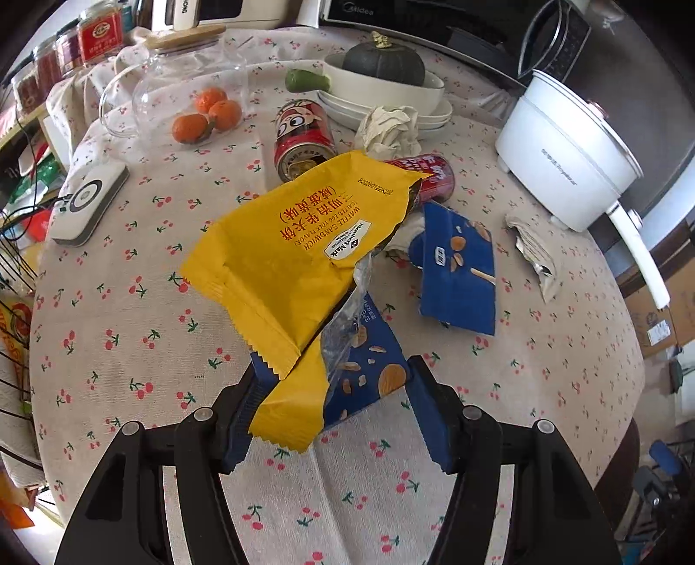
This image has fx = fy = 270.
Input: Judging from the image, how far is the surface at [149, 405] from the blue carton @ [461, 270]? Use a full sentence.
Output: The estimated distance from the blue carton @ [461, 270] to the surface at [149, 405] is 21.6 cm.
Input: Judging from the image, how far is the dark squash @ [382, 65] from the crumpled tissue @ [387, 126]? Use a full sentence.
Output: The estimated distance from the crumpled tissue @ [387, 126] to the dark squash @ [382, 65] is 10.3 cm.
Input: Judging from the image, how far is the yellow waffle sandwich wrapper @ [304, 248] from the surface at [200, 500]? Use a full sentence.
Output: The estimated distance from the surface at [200, 500] to the yellow waffle sandwich wrapper @ [304, 248] is 9.2 cm.
